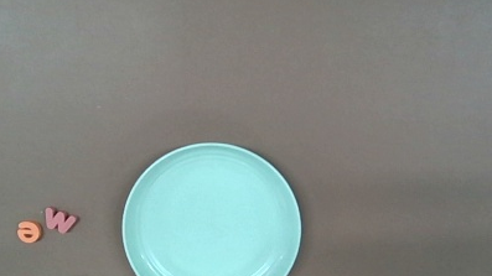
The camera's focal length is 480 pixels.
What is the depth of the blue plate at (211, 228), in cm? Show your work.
Real size ≈ 19.9 cm
Edges: (123, 228), (300, 228)
Size in the image = 300 - 123 = 177 px
Distance from the camera = focal length · real size / size in the image = 480 · 19.9 / 177 = 54.0 cm
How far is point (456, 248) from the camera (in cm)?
56.4
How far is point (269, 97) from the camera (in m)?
0.538
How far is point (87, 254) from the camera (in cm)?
56.6
